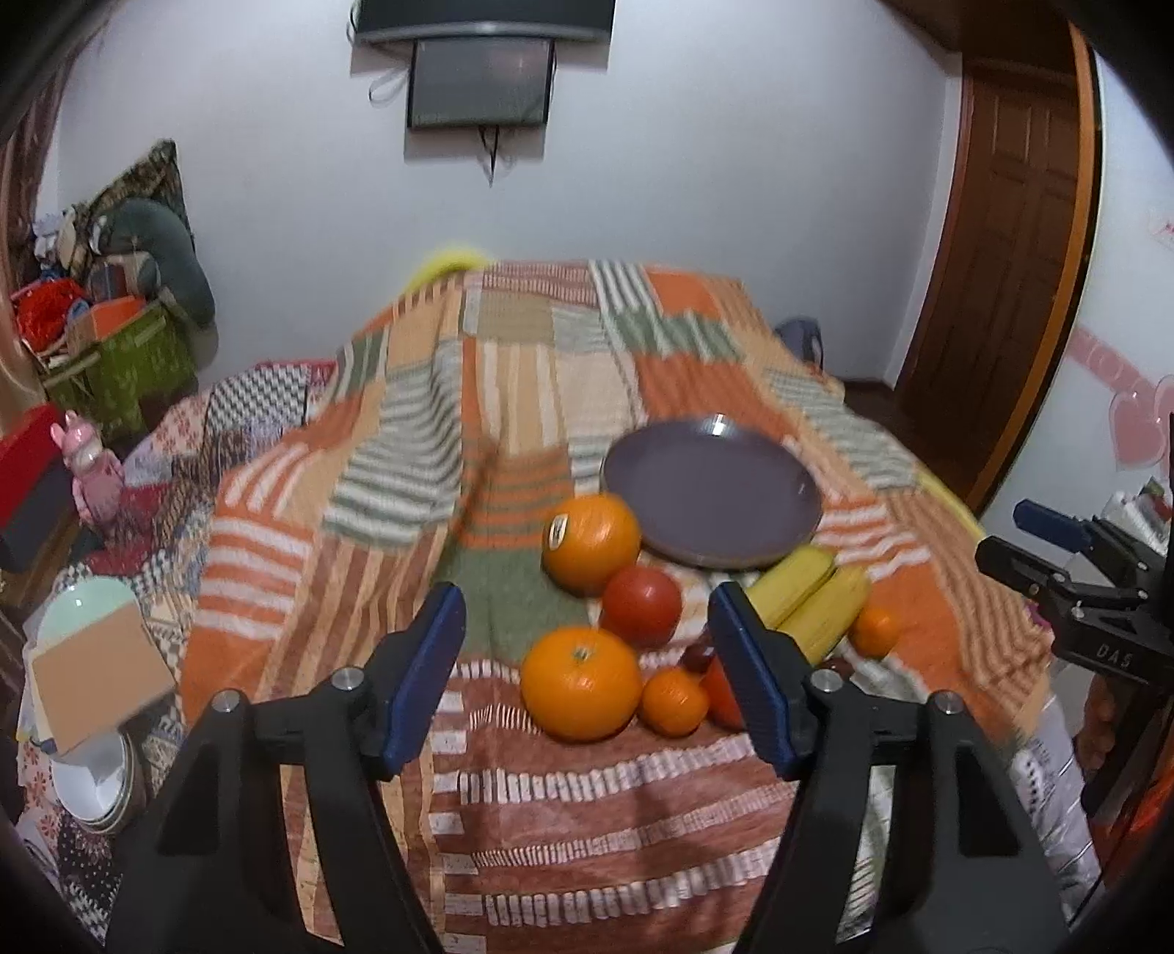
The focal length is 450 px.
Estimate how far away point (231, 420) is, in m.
0.638
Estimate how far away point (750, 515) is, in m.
0.362
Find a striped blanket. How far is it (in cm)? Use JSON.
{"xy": [478, 405], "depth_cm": 43.0}
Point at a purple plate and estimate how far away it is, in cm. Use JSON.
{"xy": [715, 494], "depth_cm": 38.1}
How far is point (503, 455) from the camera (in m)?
0.417
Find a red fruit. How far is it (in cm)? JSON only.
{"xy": [642, 597], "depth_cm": 25.3}
